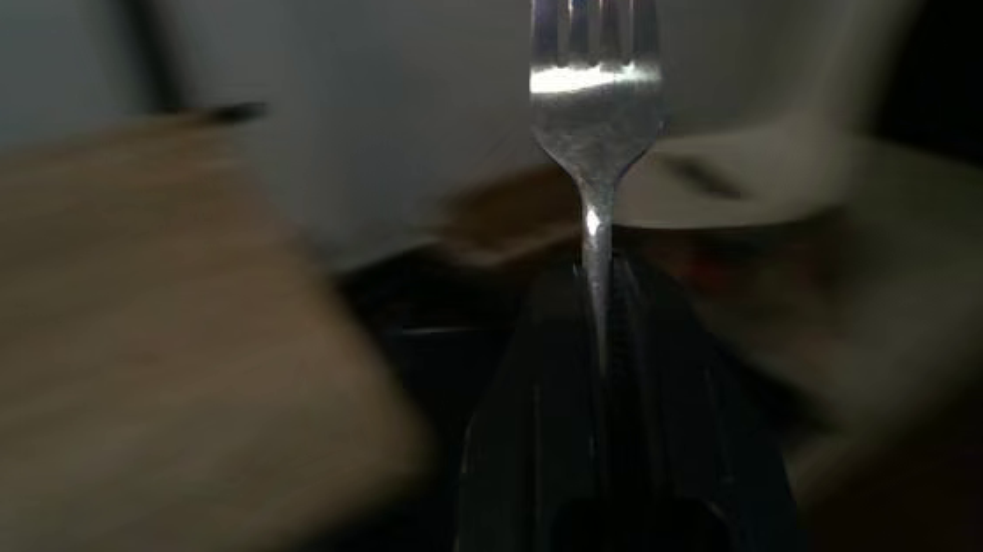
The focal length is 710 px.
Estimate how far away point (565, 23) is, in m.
0.127
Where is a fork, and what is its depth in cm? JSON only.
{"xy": [598, 116], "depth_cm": 11.9}
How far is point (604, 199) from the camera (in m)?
0.112
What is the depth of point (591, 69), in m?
0.122
